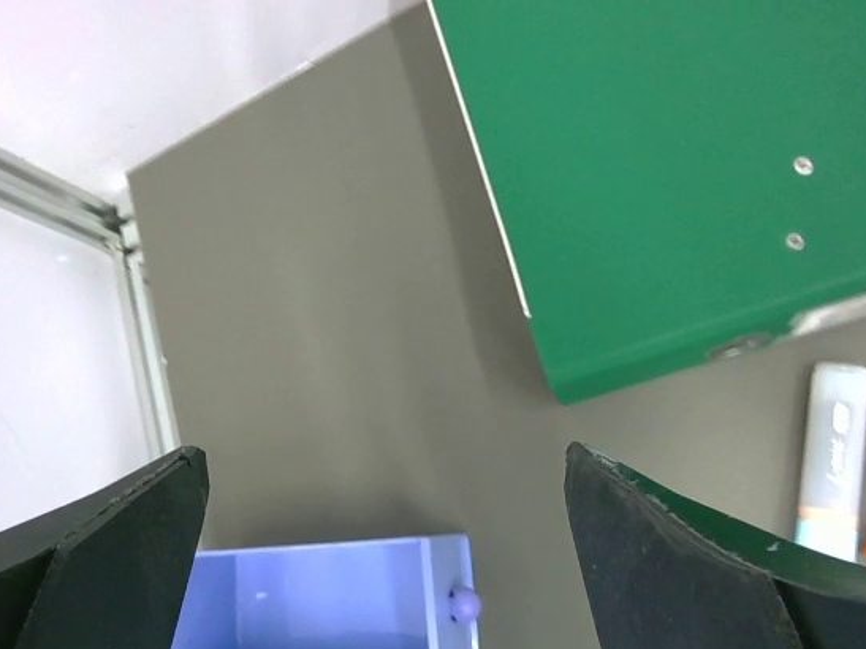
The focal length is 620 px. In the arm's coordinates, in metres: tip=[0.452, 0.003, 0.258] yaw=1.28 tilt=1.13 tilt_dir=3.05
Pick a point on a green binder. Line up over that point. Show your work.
Green binder: at (678, 149)
Spot straight below the gripper: (540, 494)
Offset right in the picture ≈ 0.085 m
Offset up in the picture ≈ 0.150 m
Picture right, in the arm's axes = (cos(yaw), sin(yaw)) = (cos(1.28), sin(1.28)) = (0.287, 0.958)
Picture up, in the arm's axes = (-sin(yaw), cos(yaw)) = (-0.958, 0.287)
Move = offset right × picture right + offset up × picture up = 0.085 × (0.287, 0.958) + 0.150 × (-0.958, 0.287) = (-0.119, 0.124) m
Goal = tip + move = (0.452, 0.003) + (-0.119, 0.124) = (0.333, 0.127) m
Distance to move = √((-0.119)² + 0.124²) = 0.172 m
Lined up already (within 0.02 m)? 0.172 ≥ 0.02, so no
